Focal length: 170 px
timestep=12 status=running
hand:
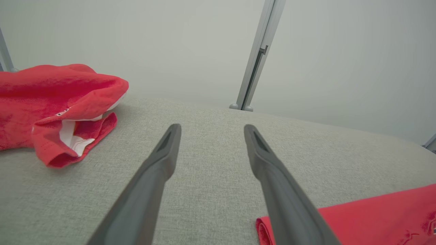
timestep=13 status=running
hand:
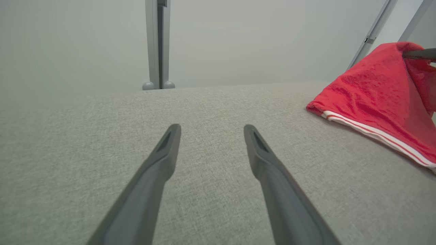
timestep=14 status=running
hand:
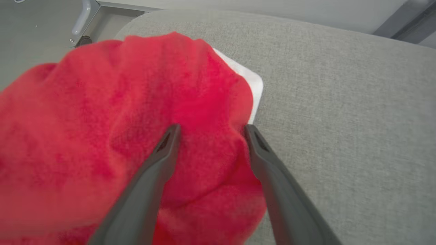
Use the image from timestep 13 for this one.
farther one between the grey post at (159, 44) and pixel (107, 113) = grey post at (159, 44)
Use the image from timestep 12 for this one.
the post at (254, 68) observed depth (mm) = 694
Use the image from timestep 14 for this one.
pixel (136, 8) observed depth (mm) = 635
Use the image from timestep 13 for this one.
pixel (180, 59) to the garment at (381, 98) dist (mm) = 531
